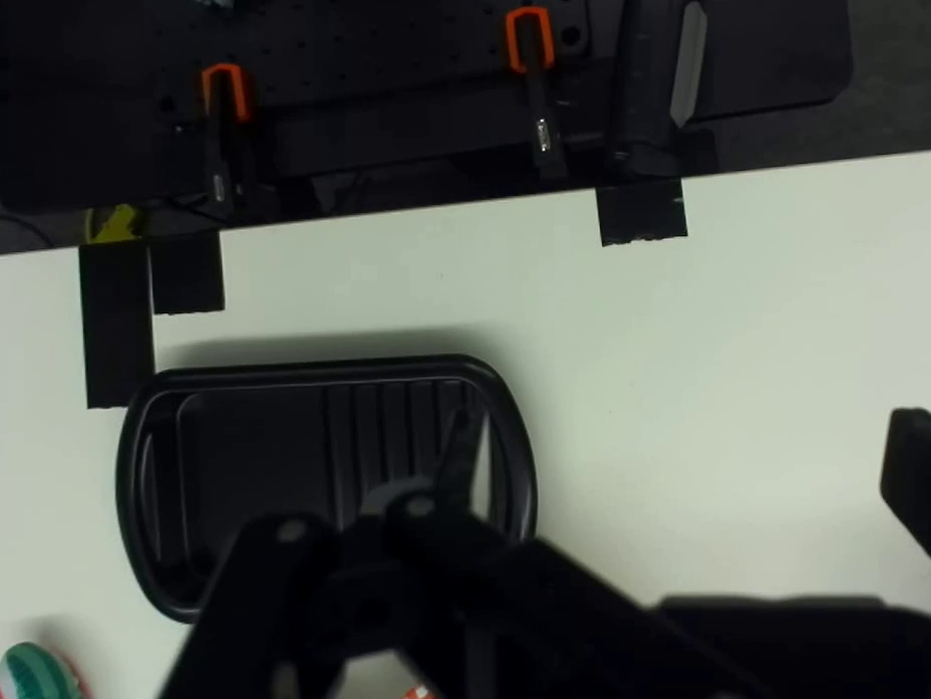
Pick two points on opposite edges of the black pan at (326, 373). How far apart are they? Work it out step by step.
Actual size ≈ 25.8 cm
Opposite edges: (118, 511), (520, 411)
Size in pixels = √((520 − 118)² + (511 − 411)²) = 414 px
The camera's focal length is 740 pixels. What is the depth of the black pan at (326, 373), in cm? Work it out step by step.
Distance = focal length × actual size ÷ size in pixels = 740 × 25.8 ÷ 414 = 46.1 cm
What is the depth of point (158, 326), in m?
0.488
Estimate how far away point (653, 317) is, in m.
0.445
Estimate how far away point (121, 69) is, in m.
0.534
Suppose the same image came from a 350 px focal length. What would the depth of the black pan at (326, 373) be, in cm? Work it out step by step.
Distance = focal length × actual size ÷ size in pixels = 350 × 25.8 ÷ 414 = 21.8 cm
